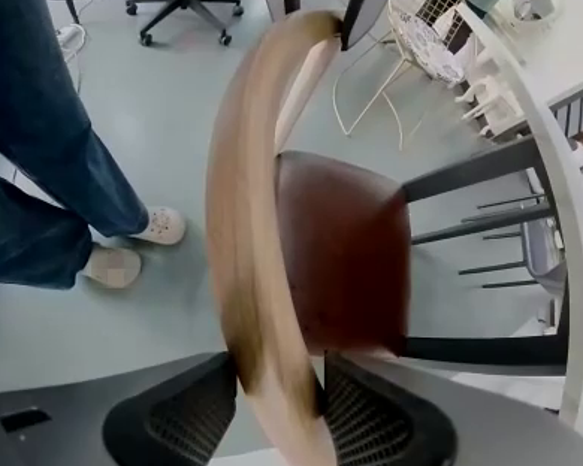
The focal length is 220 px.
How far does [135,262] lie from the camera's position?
627 mm

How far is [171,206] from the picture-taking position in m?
0.736

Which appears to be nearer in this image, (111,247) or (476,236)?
(111,247)

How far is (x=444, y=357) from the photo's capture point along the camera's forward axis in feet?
1.036

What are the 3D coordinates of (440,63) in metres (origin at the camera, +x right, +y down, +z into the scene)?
(0.635, -0.721, 0.736)

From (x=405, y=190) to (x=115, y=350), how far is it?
0.995m

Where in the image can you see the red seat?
[347,254]

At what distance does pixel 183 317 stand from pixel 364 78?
1.581 meters

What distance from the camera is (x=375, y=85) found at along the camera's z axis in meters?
1.242

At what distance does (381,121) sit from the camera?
116.9cm

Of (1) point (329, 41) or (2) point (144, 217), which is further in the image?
(2) point (144, 217)

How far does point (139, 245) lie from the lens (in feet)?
2.217

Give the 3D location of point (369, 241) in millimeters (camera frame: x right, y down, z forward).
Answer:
(137, 14, 384)

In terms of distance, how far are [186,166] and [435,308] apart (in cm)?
131.8

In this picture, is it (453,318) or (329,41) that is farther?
(453,318)

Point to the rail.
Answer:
(248,187)

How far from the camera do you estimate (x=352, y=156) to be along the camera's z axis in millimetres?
1028

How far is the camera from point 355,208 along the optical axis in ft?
1.386

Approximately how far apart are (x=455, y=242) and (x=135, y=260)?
156.2 centimetres
